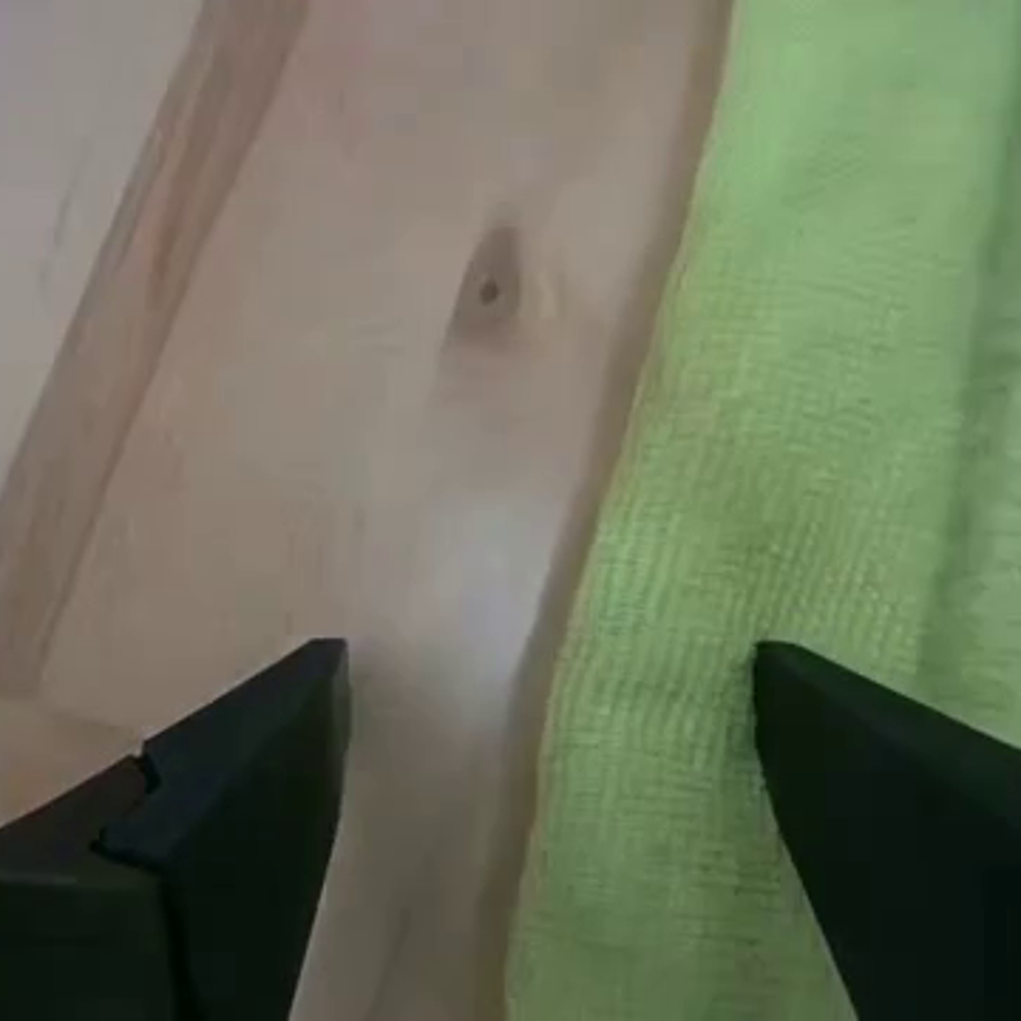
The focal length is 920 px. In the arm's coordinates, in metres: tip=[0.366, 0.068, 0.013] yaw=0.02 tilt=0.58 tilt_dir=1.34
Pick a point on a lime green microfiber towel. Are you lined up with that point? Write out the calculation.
Lime green microfiber towel: at (994, 472)
Going straight down, the gripper lands at: (549, 680)
Gap right in the image ≈ 0.061 m
Gap up in the image ≈ 0.027 m
Image right, in the arm's axes = (cos(yaw), sin(yaw)) = (cos(0.02), sin(0.02)) = (1.000, 0.020)
Image up, in the arm's axes = (-sin(yaw), cos(yaw)) = (-0.020, 1.000)
Move = gap right * image right + gap up * image up = 0.061 * (1.000, 0.020) + 0.027 * (-0.020, 1.000) = (0.060, 0.028) m
Target = tip + move = (0.366, 0.068) + (0.060, 0.028) = (0.426, 0.096) m
Distance to move = sqrt(0.060^2 + 0.028^2) = 0.066 m
Lined up (within 0.02 m)? 0.066 >= 0.02, so no
